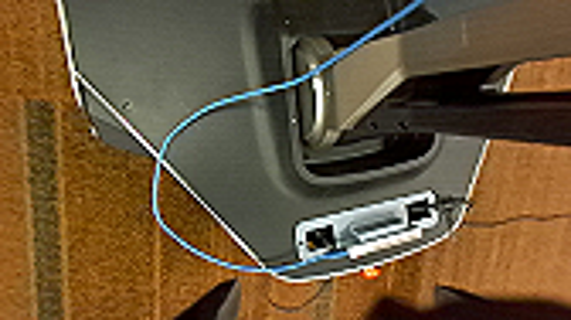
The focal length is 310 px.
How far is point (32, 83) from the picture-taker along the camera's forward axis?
1.849ft

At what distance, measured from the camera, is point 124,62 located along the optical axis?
334mm

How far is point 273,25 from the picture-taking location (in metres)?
0.346

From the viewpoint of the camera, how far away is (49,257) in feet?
2.028

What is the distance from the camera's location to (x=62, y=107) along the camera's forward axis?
58.3cm

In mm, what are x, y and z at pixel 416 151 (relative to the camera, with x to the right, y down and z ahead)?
(184, -12, 431)

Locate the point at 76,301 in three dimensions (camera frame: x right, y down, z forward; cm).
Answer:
(-43.8, 29.7, 64.5)

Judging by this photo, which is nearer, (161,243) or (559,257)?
(161,243)

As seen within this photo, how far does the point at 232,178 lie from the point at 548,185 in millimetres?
1158

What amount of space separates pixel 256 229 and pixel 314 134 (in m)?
0.143

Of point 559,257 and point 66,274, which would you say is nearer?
point 66,274

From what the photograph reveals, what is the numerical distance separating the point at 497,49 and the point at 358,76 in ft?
0.381

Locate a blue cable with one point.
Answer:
(161, 158)

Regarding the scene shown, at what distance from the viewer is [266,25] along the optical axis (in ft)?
1.159

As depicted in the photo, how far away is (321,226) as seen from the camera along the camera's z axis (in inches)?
15.95

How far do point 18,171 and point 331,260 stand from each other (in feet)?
1.968

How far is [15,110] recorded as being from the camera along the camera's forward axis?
1.849 feet

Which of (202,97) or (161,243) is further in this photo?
(161,243)
